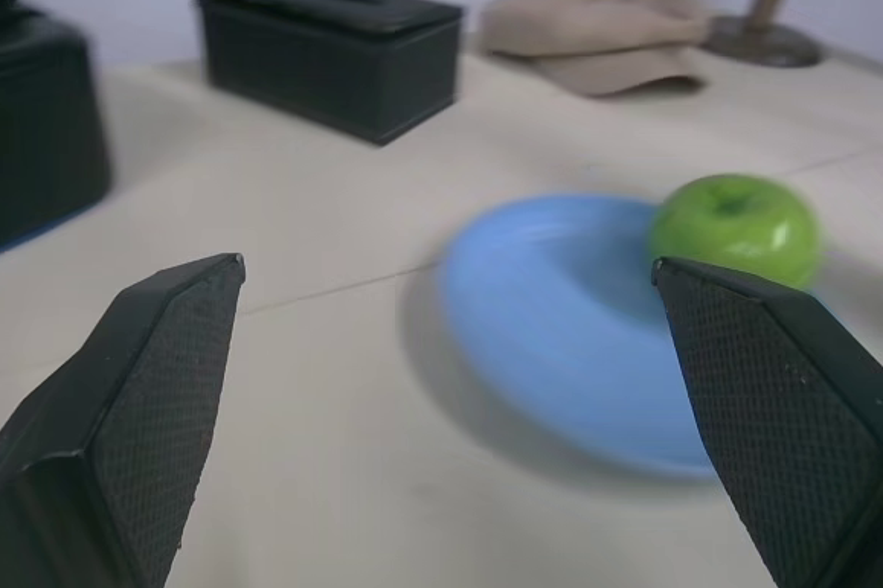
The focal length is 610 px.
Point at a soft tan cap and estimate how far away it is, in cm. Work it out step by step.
Position in the image: (606, 40)
Endpoints: (491, 50), (708, 29)
Span in pixels = √((708 - 491)² + (50 - 29)²) = 218 px
True span ≈ 21.0 cm
Distance = focal length · true span / span in pixels = 610 · 21.0 / 218 = 58.8 cm
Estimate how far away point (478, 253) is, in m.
0.322
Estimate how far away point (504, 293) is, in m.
0.306
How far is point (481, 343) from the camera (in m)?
0.271
